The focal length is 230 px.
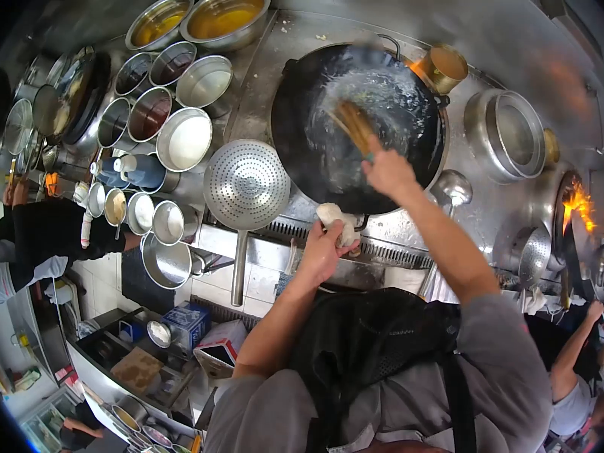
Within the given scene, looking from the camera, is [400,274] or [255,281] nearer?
[400,274]

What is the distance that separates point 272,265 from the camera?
648 millimetres

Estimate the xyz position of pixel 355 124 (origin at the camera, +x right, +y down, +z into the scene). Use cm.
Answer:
(13.1, -25.1, 52.8)

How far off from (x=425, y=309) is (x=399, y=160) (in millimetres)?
289

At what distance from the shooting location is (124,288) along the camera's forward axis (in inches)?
58.36

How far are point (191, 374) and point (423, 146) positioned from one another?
4.952ft

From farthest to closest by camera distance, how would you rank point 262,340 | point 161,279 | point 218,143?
point 161,279 > point 218,143 > point 262,340

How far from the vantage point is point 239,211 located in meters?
0.648

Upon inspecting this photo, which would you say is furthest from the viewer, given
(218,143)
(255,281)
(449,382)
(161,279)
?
(255,281)

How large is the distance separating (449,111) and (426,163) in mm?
365

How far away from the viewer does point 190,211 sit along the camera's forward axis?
2.080 feet

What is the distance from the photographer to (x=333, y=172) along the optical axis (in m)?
0.568

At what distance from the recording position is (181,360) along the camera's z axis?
1.165m

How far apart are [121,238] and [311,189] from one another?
3.982ft

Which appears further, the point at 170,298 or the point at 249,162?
the point at 170,298

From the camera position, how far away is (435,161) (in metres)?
0.503

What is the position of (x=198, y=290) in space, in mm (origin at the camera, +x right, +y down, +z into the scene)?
(-710, 438, 1449)

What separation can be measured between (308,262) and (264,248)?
265mm

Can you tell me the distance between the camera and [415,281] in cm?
61.1

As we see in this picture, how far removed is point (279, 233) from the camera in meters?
0.702

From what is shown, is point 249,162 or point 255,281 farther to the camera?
point 255,281

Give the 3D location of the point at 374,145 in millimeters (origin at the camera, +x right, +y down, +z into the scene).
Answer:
(163, -184, 487)

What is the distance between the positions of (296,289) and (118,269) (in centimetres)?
186.6
